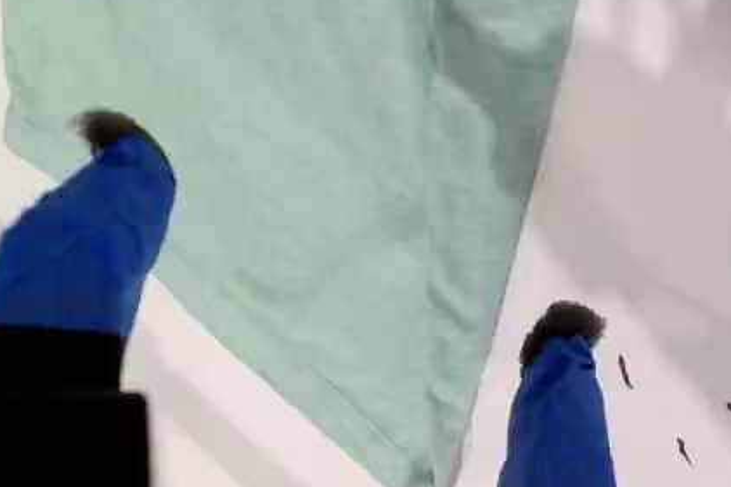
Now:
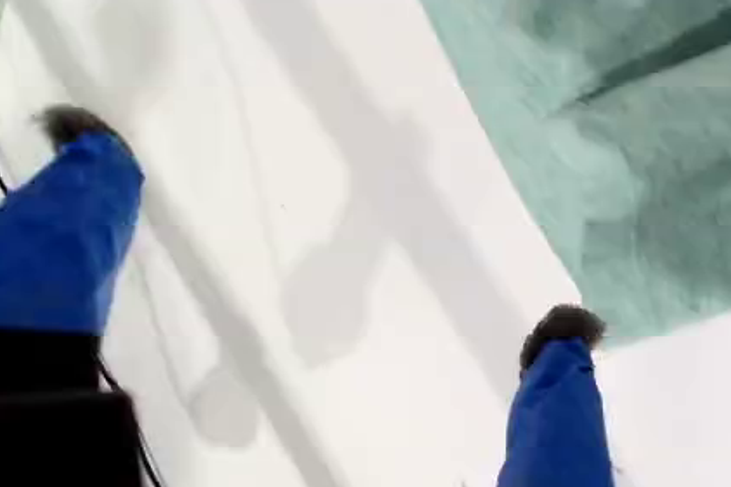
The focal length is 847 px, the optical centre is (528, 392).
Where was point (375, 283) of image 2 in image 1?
[167, 430]
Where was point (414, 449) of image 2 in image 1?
out of view
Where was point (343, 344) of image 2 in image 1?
out of view
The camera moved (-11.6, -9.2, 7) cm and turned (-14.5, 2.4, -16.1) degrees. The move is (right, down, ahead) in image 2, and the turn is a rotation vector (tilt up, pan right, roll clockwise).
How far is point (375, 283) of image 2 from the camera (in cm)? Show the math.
In image 1: (167, 430)
Lens distortion: small
With the camera's turn undone = (167, 430) rotated by (14.5, -2.4, 16.1) degrees = (145, 100)
Parallax in x = 145 - 375 = -230 px
Pixels from centre = 145 - 528 = -383 px
Depth = (focal length * move right - pixels from centre * move ahead) / parallax = (847 * (-11.6) - (-383) * 7) / (-230) = (-9825.2 - (-2681)) / (-230) = -7144.2 / (-230) = 31.1 cm
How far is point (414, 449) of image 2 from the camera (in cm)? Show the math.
In image 1: out of view, so can't triangulate
Depth by eye ≈ 34.3 cm
